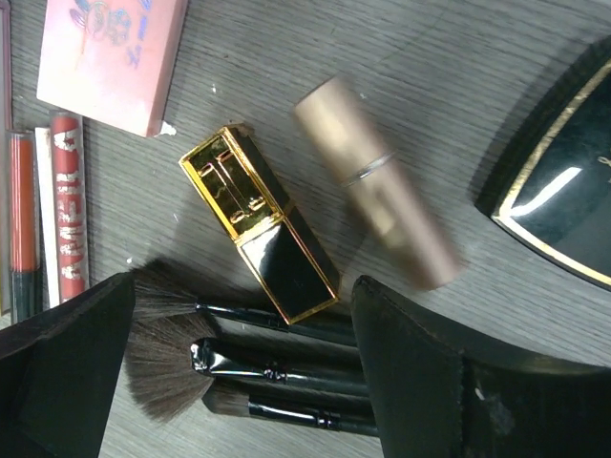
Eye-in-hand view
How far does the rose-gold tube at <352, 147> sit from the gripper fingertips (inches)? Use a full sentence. The distance separating the rose-gold tube from the fingertips is 2.4 inches.
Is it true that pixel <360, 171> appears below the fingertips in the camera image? No.
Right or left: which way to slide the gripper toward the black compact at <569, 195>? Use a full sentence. In this image, the black compact at <569, 195> sits on the gripper's right.
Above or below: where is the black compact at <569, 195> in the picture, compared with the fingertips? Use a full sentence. In the picture, the black compact at <569, 195> is above the fingertips.
